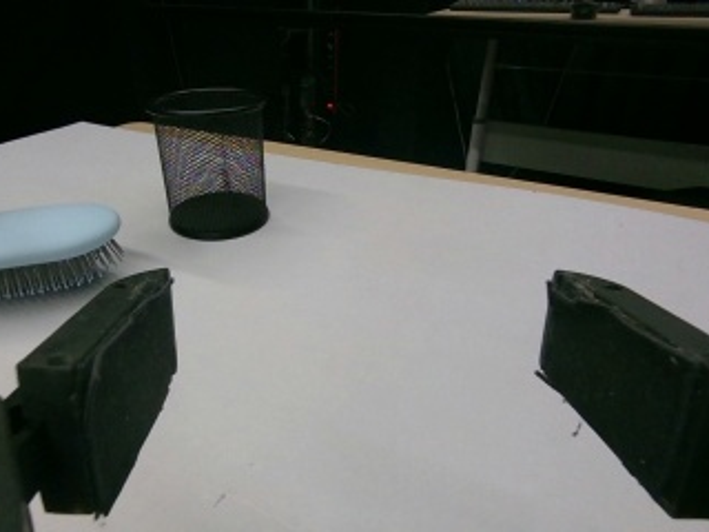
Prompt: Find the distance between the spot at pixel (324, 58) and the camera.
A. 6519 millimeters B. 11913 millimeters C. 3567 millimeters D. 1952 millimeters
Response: D

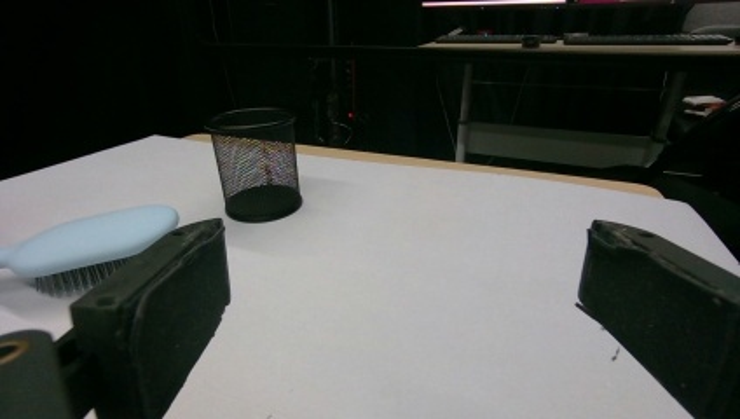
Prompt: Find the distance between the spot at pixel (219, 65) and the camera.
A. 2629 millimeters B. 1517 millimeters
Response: B

